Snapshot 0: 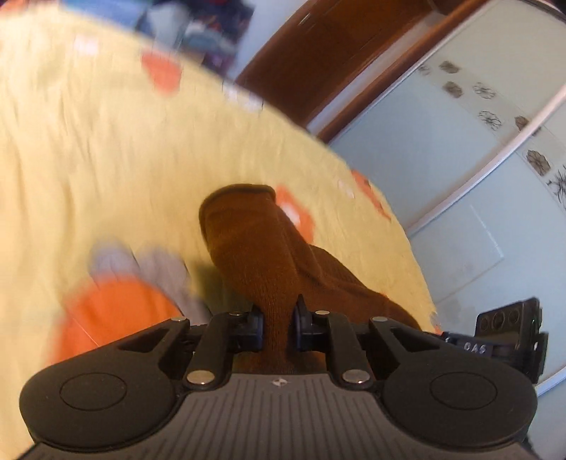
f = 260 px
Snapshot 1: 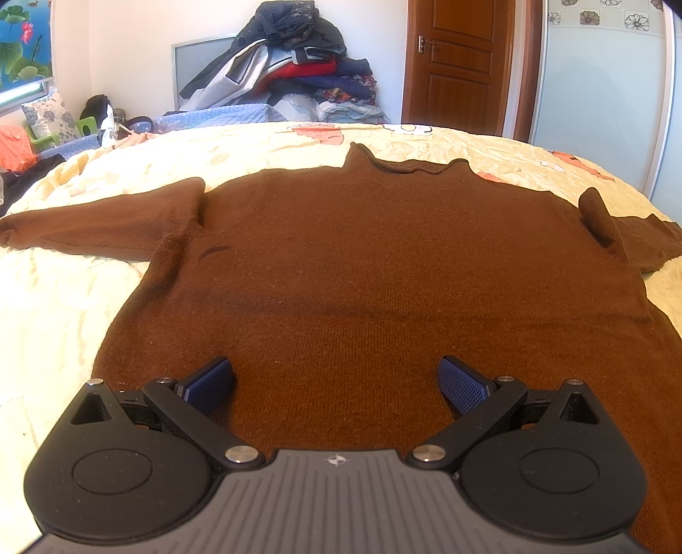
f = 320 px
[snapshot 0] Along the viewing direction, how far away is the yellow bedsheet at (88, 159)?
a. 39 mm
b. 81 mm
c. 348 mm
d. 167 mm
d.
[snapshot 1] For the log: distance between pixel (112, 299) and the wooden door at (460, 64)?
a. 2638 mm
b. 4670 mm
a.
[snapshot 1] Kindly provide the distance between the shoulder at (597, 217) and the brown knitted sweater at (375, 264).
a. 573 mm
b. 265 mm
b.
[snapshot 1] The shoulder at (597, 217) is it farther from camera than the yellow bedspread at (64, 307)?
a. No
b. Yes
b.
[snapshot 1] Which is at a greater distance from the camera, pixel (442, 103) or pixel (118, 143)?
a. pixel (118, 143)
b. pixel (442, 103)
b.
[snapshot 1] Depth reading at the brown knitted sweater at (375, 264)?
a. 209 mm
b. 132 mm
a.
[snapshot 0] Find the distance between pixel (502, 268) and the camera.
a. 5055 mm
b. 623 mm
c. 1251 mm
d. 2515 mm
b.
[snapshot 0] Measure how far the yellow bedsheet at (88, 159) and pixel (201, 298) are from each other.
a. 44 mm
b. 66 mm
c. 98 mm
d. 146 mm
d.
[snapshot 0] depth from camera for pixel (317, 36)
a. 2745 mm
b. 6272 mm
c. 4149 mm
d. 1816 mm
d.
